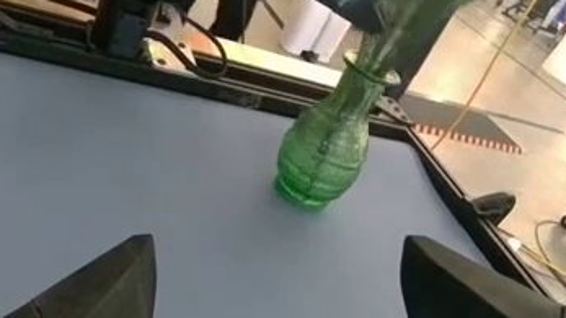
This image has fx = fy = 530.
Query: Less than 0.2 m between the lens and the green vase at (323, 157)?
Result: no
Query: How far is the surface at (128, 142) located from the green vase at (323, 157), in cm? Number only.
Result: 16.6
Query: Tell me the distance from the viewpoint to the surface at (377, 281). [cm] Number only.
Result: 43.3
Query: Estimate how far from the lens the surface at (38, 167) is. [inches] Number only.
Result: 14.4
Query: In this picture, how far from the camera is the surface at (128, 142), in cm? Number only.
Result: 43.6
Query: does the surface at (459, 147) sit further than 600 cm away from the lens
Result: no
